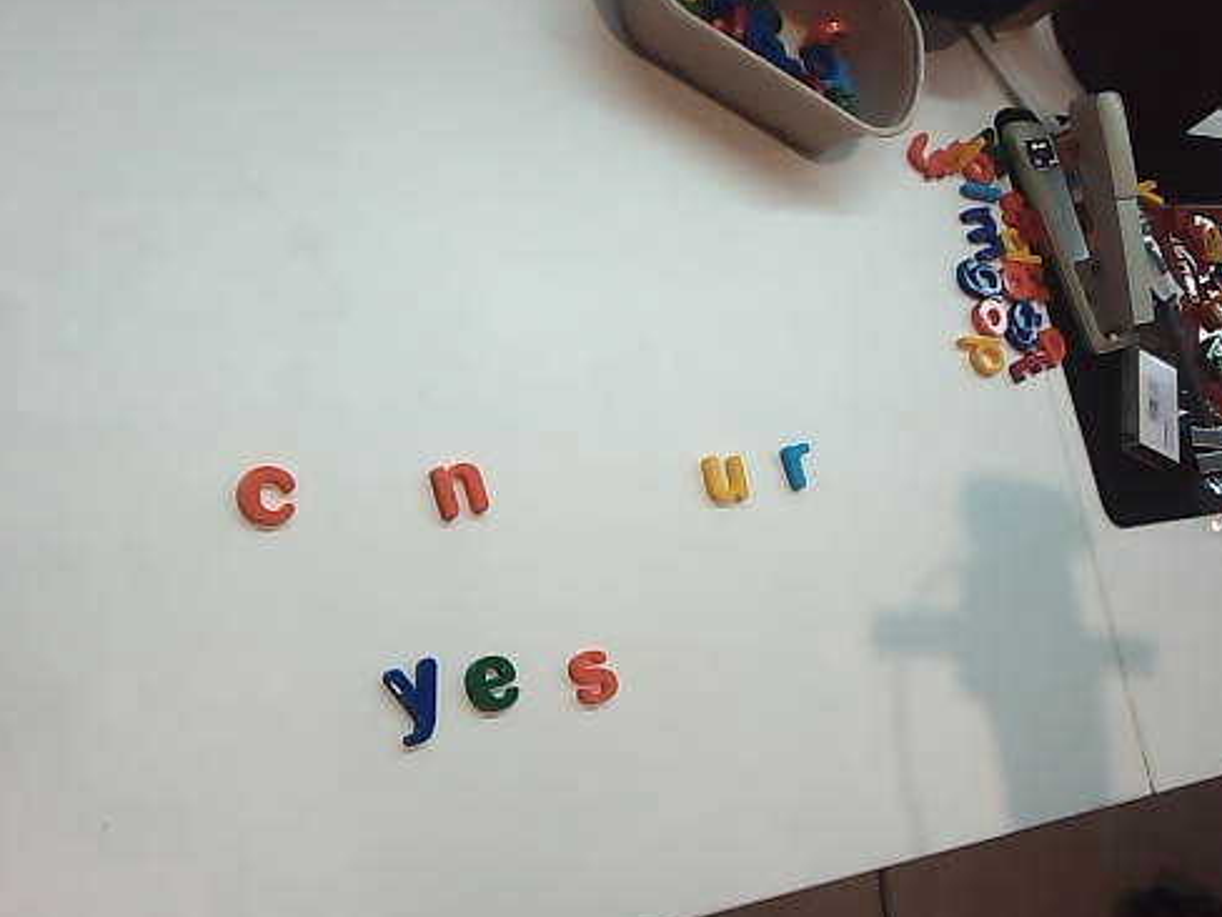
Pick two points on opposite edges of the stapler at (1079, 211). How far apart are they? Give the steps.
Actual span ≈ 14.7 cm
Endpoints: (1062, 127), (1108, 351)
Span in the image = sqrt((1108 - 1062)^2 + (351 - 127)^2) = 229 px
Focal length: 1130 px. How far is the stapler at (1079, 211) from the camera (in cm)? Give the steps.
Depth = focal length * actual span / span in the image = 1130 * 14.7 / 229 = 72.5 cm
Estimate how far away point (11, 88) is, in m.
0.452
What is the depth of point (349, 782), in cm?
44.7
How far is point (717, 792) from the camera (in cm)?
52.6
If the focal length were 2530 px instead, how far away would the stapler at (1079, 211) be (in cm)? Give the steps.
Depth = focal length * actual span / span in the image = 2530 * 14.7 / 229 = 162.4 cm
